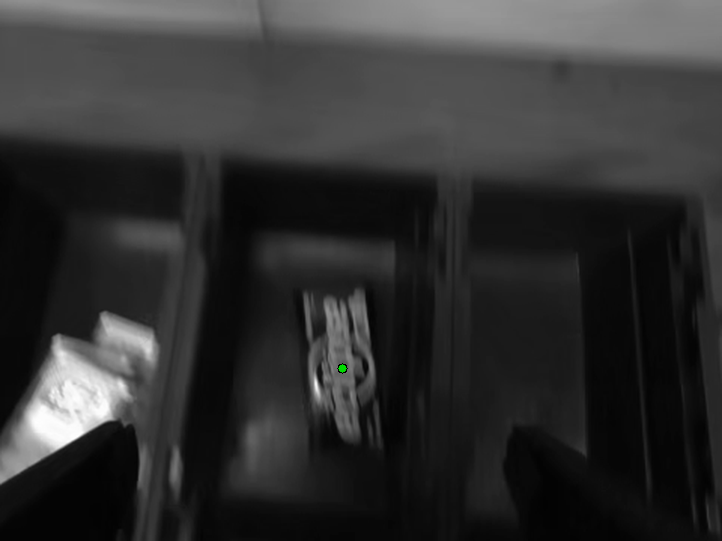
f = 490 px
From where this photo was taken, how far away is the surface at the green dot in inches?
8.9 inches
